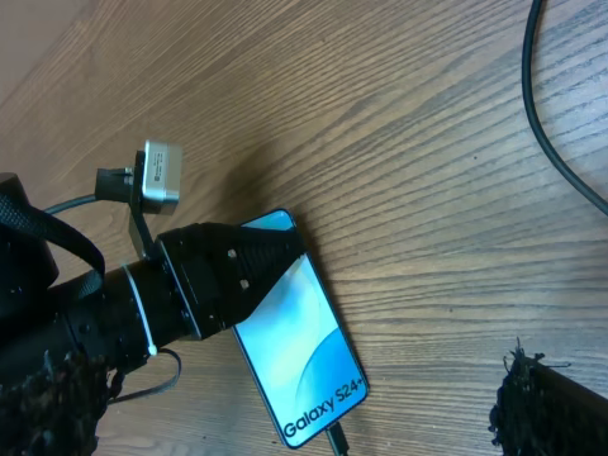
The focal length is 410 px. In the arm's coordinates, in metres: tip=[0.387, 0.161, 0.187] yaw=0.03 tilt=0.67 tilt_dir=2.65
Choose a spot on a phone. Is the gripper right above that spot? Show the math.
Phone: pixel (295, 347)
Going straight down, the gripper lands at: (489, 253)
Gap right in the image ≈ -0.122 m
Gap up in the image ≈ -0.078 m
Image right, in the arm's axes = (cos(yaw), sin(yaw)) = (cos(0.03), sin(0.03)) = (1.000, 0.030)
Image up, in the arm's axes = (-sin(yaw), cos(yaw)) = (-0.030, 1.000)
Move = gap right * image right + gap up * image up = -0.122 * (1.000, 0.030) + (-0.078) * (-0.030, 1.000) = (-0.120, -0.082) m
Target = tip + move = (0.387, 0.161) + (-0.120, -0.082) = (0.267, 0.079) m
Length of the move = sqrt((-0.120)^2 + (-0.082)^2) = 0.145 m
Lined up (within 0.02 m)? 0.145 >= 0.02, so no
